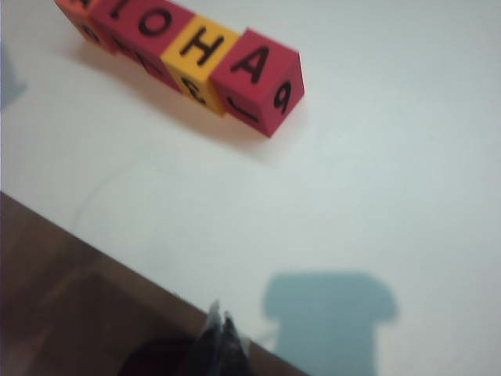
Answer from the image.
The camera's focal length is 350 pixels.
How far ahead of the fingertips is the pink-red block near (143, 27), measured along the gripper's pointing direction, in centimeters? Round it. 27 cm.
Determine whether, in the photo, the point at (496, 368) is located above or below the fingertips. Below.
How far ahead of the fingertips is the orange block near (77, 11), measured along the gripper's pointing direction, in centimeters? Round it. 31 cm.
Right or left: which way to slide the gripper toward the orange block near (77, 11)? Left.
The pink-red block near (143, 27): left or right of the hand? Left.
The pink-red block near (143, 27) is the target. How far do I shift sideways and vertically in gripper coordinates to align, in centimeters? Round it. 9 cm to the left / 4 cm up.
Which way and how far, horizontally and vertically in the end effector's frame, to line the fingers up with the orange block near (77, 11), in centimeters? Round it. 16 cm to the left / 5 cm up.
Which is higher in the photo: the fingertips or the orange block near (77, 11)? The orange block near (77, 11).
